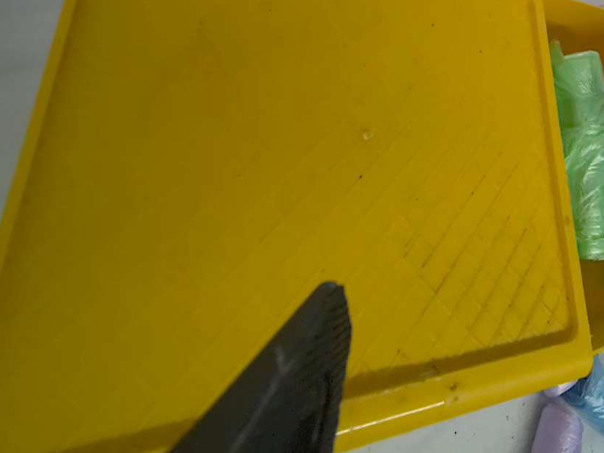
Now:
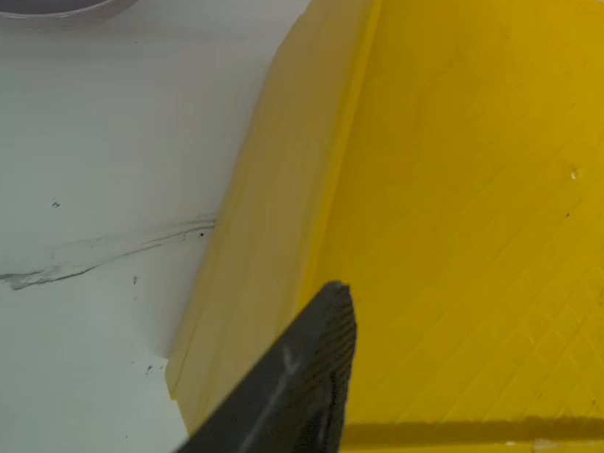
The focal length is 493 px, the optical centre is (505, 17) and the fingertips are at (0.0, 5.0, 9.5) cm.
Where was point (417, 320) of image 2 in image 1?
[157, 321]
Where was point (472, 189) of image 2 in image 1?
[229, 173]
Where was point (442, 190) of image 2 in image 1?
[186, 182]
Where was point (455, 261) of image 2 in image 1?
[209, 251]
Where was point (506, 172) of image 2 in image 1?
[276, 148]
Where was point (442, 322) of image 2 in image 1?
[193, 316]
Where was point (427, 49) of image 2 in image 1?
[156, 38]
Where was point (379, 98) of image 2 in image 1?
[87, 102]
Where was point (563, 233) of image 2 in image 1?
[355, 196]
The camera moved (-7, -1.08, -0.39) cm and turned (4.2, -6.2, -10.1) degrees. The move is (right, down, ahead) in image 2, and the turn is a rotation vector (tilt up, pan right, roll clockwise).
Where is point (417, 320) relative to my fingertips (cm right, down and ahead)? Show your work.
Match in image 1: (157, 321)
Lens distortion: small
With the camera's turn undone = (157, 321) rotated by (-4.2, 6.2, 10.1) degrees = (171, 288)
Disparity in x = 171 - 417 = -246 px
Pixels from centre = 171 - 505 = -334 px
Depth = (focal length * move right - pixels from centre * move ahead) / disparity = (493 * (-7) - (-334) * (-0.39)) / (-246) = (-3451 - 130.26) / (-246) = -3581.26 / (-246) = 14.6 cm
Right of the camera ≈ -2.6 cm
Down from the camera ≈ 8.4 cm
Offset = (right, down, depth) - fingertips = (-2.6, 8.4, 14.6) - (0.0, 5.0, 9.5) = (-2.6, 3.4, 5.1) cm
Between the fingers? no
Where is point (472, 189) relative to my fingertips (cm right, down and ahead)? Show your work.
Match in image 1: (229, 173)
Lens distortion: small
With the camera's turn undone = (229, 173) rotated by (-4.2, 6.2, 10.1) degrees = (265, 159)
Disparity in x = 265 - 472 = -207 px
Pixels from centre = 265 - 505 = -240 px
Depth = (focal length * move right - pixels from centre * move ahead) / disparity = (493 * (-7) - (-240) * (-0.39)) / (-207) = (-3451 - 93.6) / (-207) = -3544.6 / (-207) = 17.1 cm
Right of the camera ≈ -1.1 cm
Down from the camera ≈ 5.6 cm
Offset = (right, down, depth) - fingertips = (-1.1, 5.6, 17.1) - (0.0, 5.0, 9.5) = (-1.1, 0.6, 7.6) cm
Between the fingers? no
